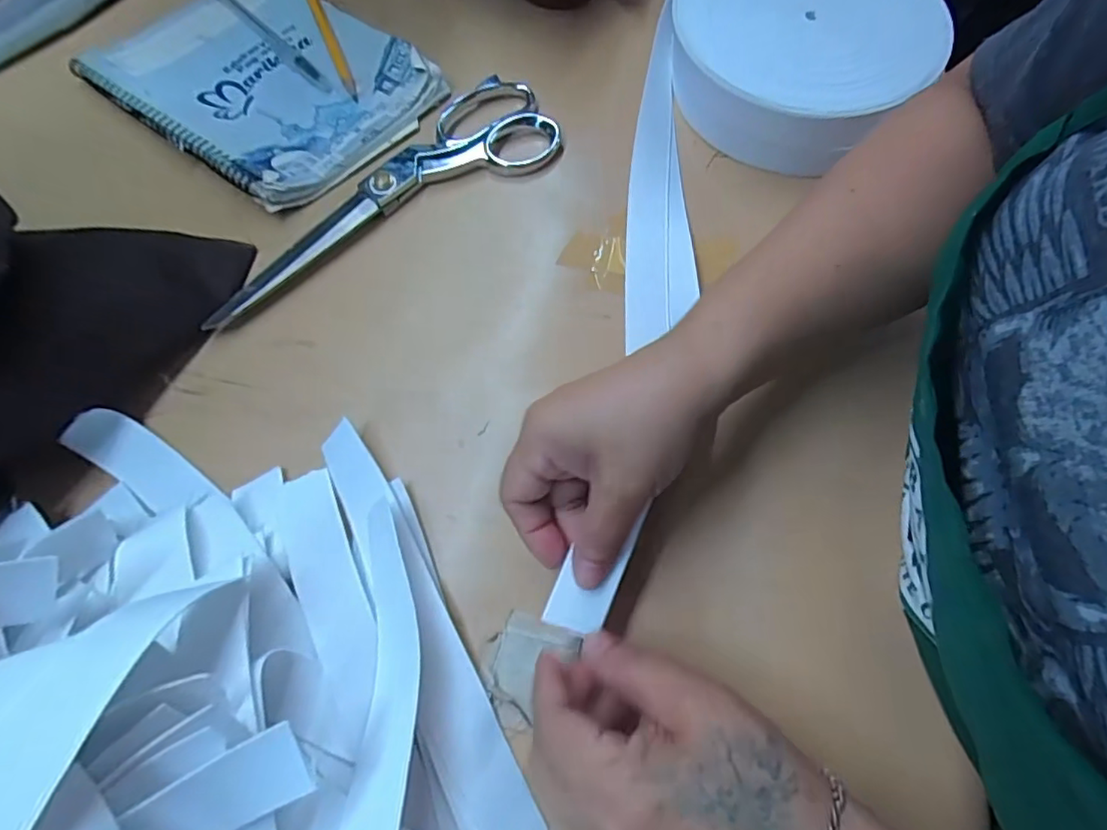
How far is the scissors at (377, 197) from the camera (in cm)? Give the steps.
Edges: (205, 322), (562, 139)
Physical size across the line of sight ≈ 24.7 cm
Apparent size = √((562 − 205)² + (322 − 139)²) = 401 px
Focal length ≈ 580 px
Distance = focal length × physical size / apparent size = 580 × 24.7 / 401 = 35.7 cm
